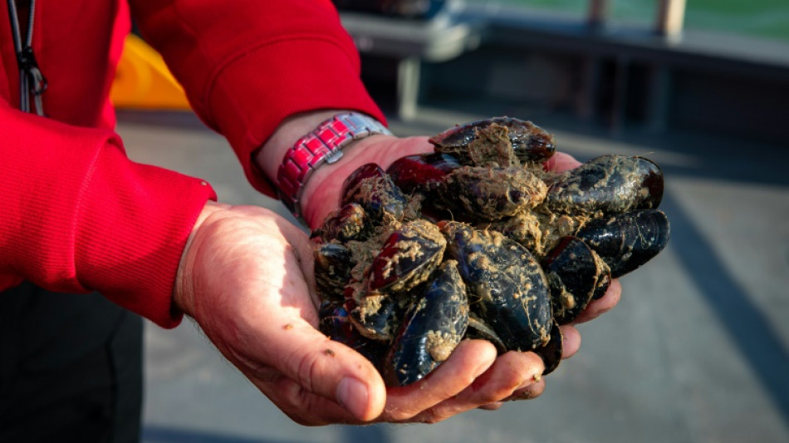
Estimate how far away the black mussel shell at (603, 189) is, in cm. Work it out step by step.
Edges: (549, 188), (664, 183)
True span: about 5.6 cm
Span in pixels = sqrt((664 - 549)^2 + (188 - 183)^2) = 115 px
Focal length: about 850 px
Distance from the camera = focal length * true span / span in pixels = 850 * 5.6 / 115 = 41.4 cm
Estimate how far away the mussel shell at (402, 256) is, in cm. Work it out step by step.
Edges: (436, 224), (378, 293)
True span: about 3.9 cm
Span in pixels = sqrt((436 - 378)^2 + (293 - 224)^2) = 90 px
Distance from the camera = focal length * true span / span in pixels = 850 * 3.9 / 90 = 36.8 cm
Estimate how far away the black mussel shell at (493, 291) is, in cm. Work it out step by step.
Edges: (462, 222), (519, 351)
True span: about 6.2 cm
Span in pixels = sqrt((519 - 462)^2 + (351 - 222)^2) = 141 px
Distance from the camera = focal length * true span / span in pixels = 850 * 6.2 / 141 = 37.4 cm
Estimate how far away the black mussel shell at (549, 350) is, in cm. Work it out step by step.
Edges: (556, 324), (543, 375)
True span: about 2.3 cm
Span in pixels = sqrt((556 - 543)^2 + (375 - 324)^2) = 53 px
Distance from the camera = focal length * true span / span in pixels = 850 * 2.3 / 53 = 36.9 cm
